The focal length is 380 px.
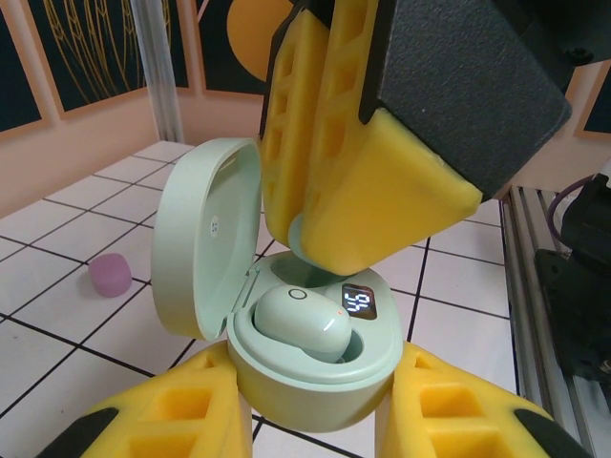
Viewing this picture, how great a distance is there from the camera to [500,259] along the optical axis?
495 millimetres

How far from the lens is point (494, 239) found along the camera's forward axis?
0.534 m

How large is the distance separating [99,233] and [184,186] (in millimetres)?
537

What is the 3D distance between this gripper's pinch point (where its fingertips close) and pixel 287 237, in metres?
0.034

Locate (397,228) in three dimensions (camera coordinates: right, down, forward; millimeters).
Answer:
(21, -1, 84)

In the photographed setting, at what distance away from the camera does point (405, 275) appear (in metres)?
0.465

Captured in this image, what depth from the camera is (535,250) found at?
0.514 metres

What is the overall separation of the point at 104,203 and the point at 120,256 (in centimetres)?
19.5

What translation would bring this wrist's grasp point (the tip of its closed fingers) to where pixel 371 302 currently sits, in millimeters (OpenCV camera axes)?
(16, -16, 0)

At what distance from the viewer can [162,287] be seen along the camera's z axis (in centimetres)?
6.7

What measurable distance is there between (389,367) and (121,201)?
620 millimetres

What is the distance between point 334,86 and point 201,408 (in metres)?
0.071

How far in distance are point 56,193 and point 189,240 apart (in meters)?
0.692

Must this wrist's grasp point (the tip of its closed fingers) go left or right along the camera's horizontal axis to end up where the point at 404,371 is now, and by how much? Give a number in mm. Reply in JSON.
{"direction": "right", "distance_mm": 19}

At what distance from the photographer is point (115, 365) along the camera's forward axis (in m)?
0.349

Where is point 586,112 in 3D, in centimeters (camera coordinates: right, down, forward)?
(44.3, -18.6, 58.5)

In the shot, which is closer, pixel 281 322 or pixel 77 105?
pixel 281 322

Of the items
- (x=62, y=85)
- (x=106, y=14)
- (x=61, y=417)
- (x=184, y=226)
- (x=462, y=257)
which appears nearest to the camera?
(x=184, y=226)

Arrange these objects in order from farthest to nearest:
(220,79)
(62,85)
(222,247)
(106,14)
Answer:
(220,79) → (106,14) → (62,85) → (222,247)

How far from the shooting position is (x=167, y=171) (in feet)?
2.321

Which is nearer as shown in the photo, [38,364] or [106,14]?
[38,364]

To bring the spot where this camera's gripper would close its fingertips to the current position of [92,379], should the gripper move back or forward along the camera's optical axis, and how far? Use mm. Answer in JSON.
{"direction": "forward", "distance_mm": 242}

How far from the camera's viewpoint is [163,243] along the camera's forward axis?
64 millimetres

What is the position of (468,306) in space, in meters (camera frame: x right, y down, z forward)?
(0.184, 0.085, 0.421)

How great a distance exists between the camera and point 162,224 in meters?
0.064

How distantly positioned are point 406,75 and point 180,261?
0.169 feet

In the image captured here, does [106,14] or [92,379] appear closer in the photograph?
[92,379]
